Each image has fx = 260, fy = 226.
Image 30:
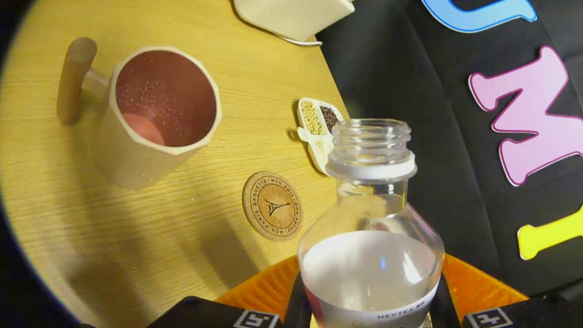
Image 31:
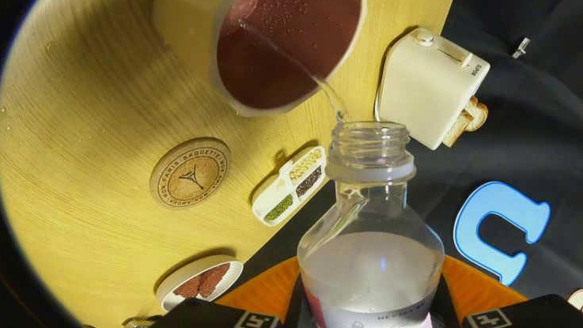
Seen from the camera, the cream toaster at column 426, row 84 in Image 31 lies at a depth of 33.9cm.
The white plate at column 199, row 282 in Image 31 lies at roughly 37.1cm from the camera.
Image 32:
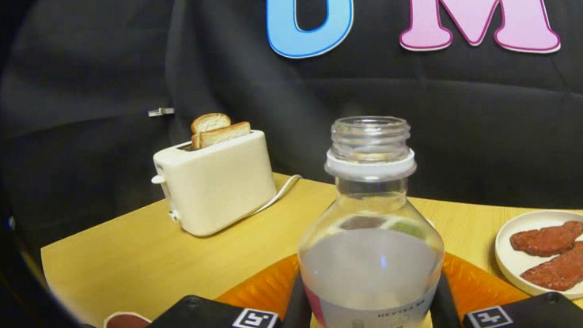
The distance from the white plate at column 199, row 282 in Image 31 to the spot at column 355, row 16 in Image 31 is 44.8cm.
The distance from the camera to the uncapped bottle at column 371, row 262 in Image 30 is 8.5cm.
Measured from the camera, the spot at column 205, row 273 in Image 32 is 32.8cm away.
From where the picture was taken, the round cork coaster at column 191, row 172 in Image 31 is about 23.9cm away.
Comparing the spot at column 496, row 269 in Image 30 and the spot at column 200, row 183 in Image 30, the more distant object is the spot at column 496, row 269 in Image 30.
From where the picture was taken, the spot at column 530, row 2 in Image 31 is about 41.0cm away.
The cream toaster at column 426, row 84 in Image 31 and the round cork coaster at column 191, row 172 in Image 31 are 35.1cm apart.
